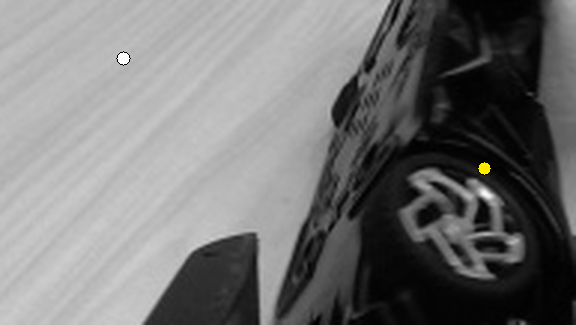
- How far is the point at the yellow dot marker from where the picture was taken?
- about 0.077 metres
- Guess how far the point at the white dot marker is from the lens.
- about 0.233 metres
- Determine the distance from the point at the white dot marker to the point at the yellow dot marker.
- about 0.178 metres
